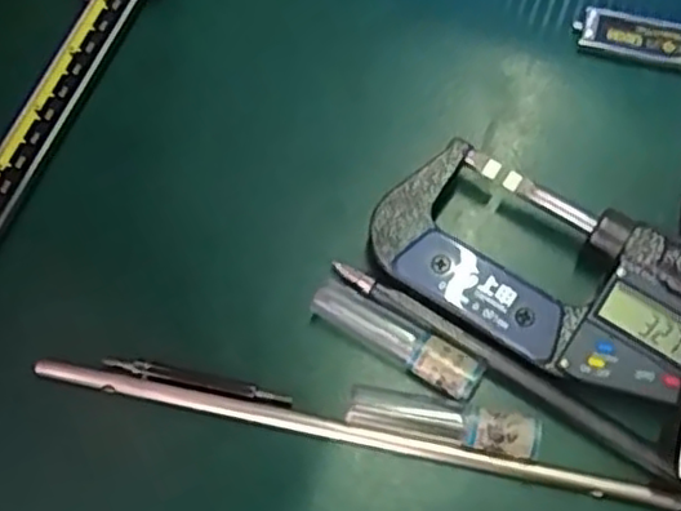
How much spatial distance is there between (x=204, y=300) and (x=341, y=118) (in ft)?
0.373

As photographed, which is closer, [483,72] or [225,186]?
[483,72]

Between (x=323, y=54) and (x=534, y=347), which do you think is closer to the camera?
(x=534, y=347)

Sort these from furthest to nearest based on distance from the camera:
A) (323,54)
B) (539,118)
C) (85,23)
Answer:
(323,54), (539,118), (85,23)

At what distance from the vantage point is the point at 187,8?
0.395m

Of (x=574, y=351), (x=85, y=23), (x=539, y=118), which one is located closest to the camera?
(x=574, y=351)

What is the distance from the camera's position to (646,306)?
24.9 cm

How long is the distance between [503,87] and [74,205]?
212 mm

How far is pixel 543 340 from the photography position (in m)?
0.252

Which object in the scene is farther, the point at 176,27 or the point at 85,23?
the point at 176,27

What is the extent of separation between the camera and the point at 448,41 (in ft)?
1.220

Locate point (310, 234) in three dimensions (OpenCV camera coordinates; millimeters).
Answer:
(-15, -11, 413)

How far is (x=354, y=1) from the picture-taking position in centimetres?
38.3

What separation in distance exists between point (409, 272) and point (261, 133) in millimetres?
177

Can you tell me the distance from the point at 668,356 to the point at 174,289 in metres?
0.246

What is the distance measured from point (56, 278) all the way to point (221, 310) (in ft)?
0.267

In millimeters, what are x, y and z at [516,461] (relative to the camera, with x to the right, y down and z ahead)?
(52, 61, 246)

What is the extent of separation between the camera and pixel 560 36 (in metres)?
0.340

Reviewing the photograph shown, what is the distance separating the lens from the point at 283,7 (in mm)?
392

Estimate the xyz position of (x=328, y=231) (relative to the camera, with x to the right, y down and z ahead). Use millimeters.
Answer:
(-6, -12, 411)

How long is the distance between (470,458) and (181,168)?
0.229 metres

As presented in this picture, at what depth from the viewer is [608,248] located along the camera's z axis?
261 mm

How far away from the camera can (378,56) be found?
38.8 cm
